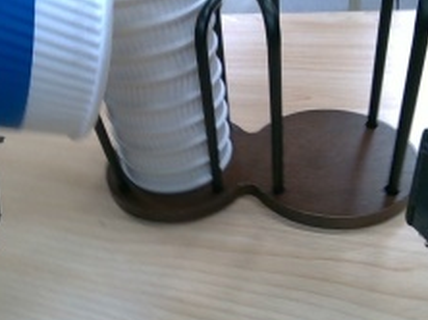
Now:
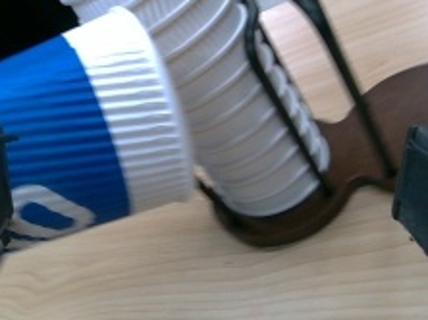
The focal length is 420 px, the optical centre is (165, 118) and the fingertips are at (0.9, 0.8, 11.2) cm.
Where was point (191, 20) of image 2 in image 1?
out of view
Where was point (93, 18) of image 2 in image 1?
out of view
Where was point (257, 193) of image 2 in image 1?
[153, 166]
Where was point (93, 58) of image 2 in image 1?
out of view
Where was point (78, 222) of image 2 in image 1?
out of view
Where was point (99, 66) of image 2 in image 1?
out of view
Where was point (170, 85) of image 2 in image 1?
[109, 29]
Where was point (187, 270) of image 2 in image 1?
[61, 218]
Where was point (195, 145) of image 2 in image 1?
[112, 98]
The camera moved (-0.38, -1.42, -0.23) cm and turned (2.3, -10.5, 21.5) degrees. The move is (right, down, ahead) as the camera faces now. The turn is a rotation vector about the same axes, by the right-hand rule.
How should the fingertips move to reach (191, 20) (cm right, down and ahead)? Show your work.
In image 1: out of view, so can't triangulate
Depth ≈ 20.2 cm
Right of the camera = (x - centre x) · depth / focal length = (191 - 165) · 20.2 / 420 = 1.3 cm
Down from the camera = (y - centre y) · depth / focal length = (20 - 118) · 20.2 / 420 = -4.7 cm
From the fingertips = (right, down, depth) - fingertips = (1.3, -4.7, 20.2) - (0.9, 0.8, 11.2) = (0.4, -5.5, 9.0) cm
Would closing now pinch that exact spot? no
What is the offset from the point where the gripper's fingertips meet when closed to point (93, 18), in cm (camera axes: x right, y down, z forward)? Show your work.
In image 1: out of view, so can't triangulate
Depth ≈ 20.6 cm
Right of the camera = (x - centre x) · depth / focal length = (93 - 165) · 20.6 / 420 = -3.5 cm
Down from the camera = (y - centre y) · depth / focal length = (18 - 118) · 20.6 / 420 = -4.9 cm
From the fingertips = (right, down, depth) - fingertips = (-3.5, -4.9, 20.6) - (0.9, 0.8, 11.2) = (-4.4, -5.7, 9.4) cm
Would closing now pinch that exact spot? no
